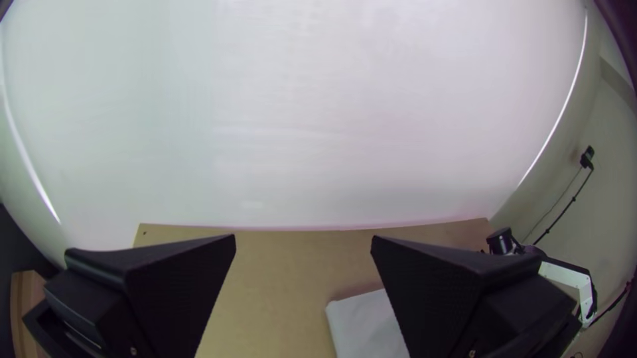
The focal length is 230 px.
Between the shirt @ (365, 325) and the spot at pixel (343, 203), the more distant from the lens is the spot at pixel (343, 203).
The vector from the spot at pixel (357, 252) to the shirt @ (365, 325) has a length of 18.8 centimeters.
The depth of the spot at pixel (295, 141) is 39.2 centimeters.
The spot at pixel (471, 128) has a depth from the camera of 43.7 centimeters.
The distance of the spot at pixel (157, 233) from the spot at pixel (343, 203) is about 45.1 centimeters.
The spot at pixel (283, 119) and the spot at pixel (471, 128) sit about 44.7 centimeters from each other.
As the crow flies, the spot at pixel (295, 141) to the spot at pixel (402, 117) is 20.6 centimeters.
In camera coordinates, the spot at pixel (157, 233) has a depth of 45.6 centimeters.
